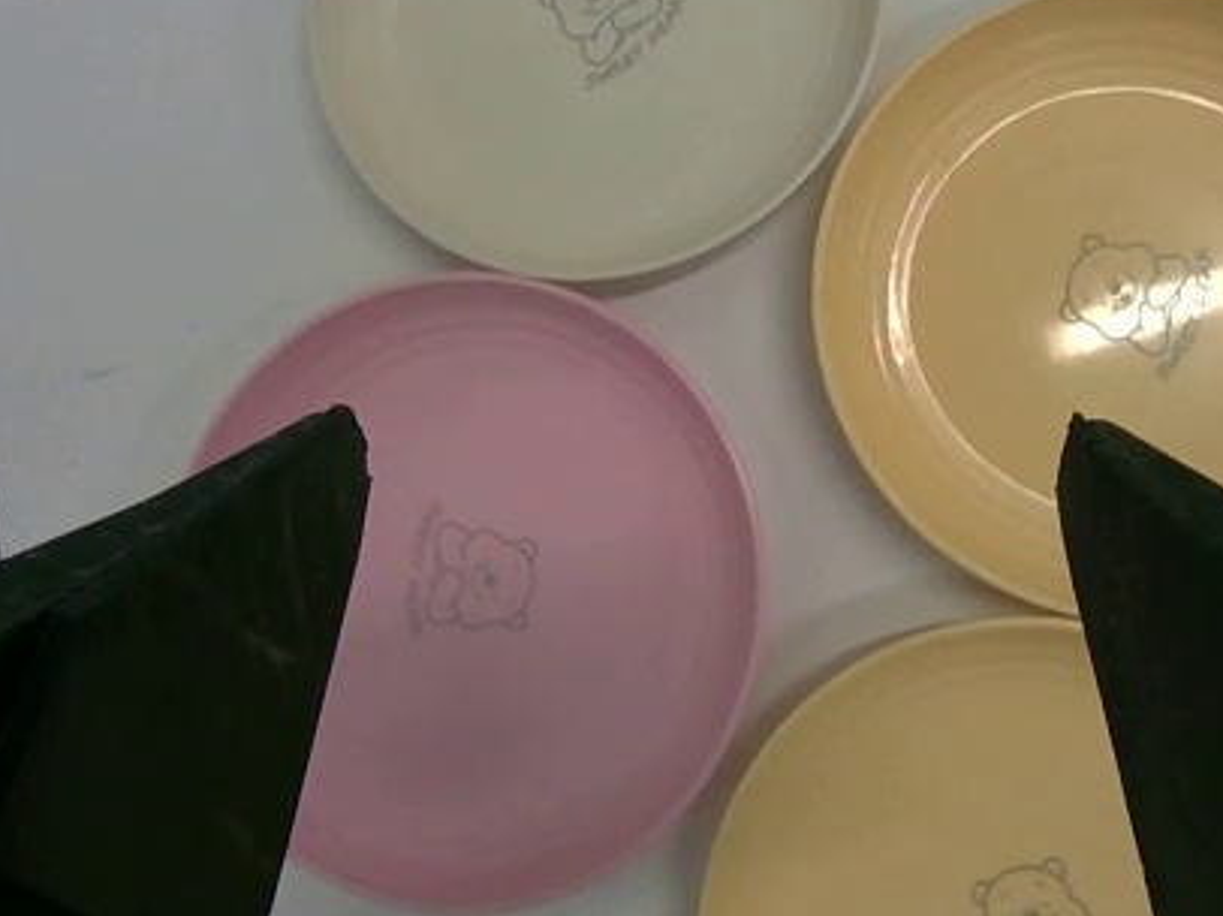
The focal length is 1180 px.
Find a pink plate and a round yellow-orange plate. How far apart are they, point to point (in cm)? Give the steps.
Pink plate: pixel (540, 673), depth ≈ 38.5 cm
Round yellow-orange plate: pixel (1143, 206), depth ≈ 38.1 cm
Offset in the image plane ≈ 24.8 cm
Depth offset = 38.5 - 38.1 = 0.4 cm
Total distance = √(offset in the image plane² + depth offset²) = √(24.8² + 0.4²) = 24.8 cm
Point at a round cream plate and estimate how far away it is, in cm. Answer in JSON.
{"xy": [594, 1], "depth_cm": 41.4}
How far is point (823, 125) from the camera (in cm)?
39.0
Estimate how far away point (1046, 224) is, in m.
0.384
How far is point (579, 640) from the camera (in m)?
0.385
